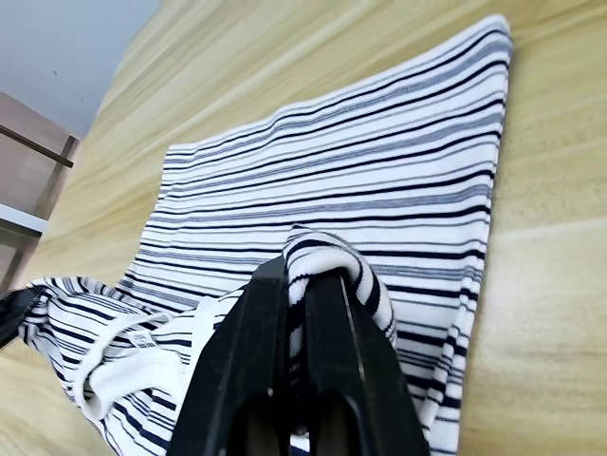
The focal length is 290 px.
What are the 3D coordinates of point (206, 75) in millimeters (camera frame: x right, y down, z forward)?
(-131, -226, 388)

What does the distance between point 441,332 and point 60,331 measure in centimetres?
25.7

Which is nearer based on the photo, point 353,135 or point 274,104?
point 353,135

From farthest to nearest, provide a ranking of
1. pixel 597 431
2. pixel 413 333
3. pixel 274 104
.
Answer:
pixel 274 104
pixel 413 333
pixel 597 431

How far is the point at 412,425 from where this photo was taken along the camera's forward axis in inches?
2.01

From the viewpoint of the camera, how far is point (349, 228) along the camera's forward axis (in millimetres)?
166

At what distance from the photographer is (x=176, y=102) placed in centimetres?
41.8

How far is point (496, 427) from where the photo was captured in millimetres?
99

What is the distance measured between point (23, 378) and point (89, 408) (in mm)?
299

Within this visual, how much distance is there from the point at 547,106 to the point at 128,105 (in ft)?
2.175

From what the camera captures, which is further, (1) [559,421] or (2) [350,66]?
(2) [350,66]

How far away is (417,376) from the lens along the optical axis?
117mm

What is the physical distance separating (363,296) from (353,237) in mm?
89

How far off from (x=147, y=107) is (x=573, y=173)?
1.870 feet

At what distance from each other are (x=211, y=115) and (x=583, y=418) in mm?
374

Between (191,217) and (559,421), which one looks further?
(191,217)

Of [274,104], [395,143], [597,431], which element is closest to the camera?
[597,431]

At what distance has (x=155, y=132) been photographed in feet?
1.394

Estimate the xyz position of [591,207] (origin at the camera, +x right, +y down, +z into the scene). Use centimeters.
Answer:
(10.7, -1.4, 10.6)

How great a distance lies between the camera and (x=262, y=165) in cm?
24.1

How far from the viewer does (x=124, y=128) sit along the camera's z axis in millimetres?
524

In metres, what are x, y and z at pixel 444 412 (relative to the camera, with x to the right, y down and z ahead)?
(0.053, 0.063, 0.108)

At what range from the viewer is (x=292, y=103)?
248 mm
